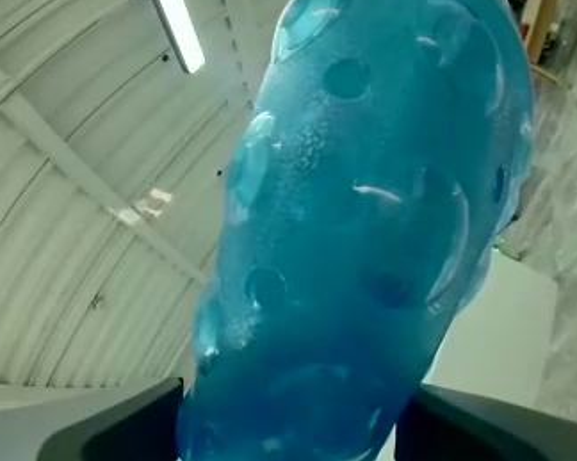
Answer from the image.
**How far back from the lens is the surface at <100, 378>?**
About 2.27 m.

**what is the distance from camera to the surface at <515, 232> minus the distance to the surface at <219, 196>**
About -1.35 m.

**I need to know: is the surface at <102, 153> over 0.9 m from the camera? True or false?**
True.

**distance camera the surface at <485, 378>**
About 0.94 m.

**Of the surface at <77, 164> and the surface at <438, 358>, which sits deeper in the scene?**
The surface at <77, 164>.

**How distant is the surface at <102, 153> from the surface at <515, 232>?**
About 3.16 m.

